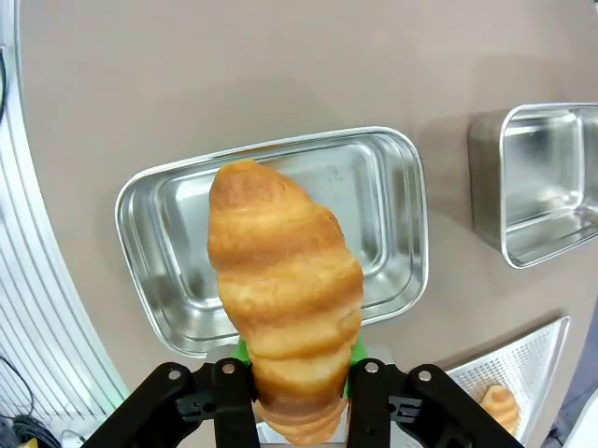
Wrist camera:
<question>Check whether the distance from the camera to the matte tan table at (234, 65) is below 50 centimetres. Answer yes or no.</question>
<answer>Yes</answer>
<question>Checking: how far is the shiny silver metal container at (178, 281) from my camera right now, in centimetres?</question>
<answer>24.3</answer>
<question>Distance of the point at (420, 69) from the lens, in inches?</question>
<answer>9.0</answer>
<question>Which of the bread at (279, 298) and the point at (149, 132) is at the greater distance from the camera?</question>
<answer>point at (149, 132)</answer>
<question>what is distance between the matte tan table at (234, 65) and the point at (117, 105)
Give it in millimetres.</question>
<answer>89</answer>
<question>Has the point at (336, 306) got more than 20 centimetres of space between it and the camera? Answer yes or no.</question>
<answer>No</answer>
